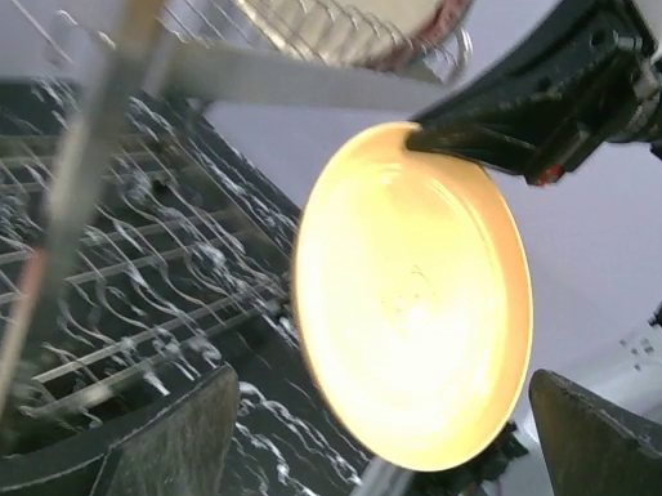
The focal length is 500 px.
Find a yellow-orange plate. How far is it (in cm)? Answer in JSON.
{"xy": [412, 289], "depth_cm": 31.0}
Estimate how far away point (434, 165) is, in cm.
30.9
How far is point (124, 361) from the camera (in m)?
0.51
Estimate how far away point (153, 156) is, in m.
0.75
